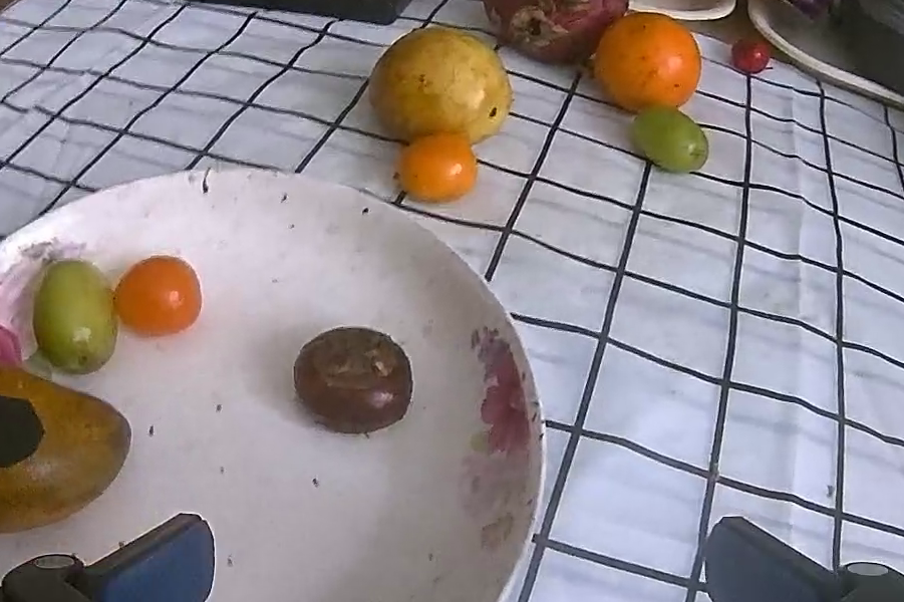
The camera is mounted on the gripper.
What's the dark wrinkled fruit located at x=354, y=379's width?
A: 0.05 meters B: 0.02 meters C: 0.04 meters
C
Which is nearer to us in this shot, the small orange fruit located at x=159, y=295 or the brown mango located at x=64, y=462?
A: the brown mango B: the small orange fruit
A
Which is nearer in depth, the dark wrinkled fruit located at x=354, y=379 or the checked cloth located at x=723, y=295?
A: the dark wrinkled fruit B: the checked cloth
A
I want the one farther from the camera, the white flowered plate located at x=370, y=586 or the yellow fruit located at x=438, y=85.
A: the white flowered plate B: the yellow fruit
B
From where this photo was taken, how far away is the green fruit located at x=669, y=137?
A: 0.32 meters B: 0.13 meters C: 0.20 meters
A
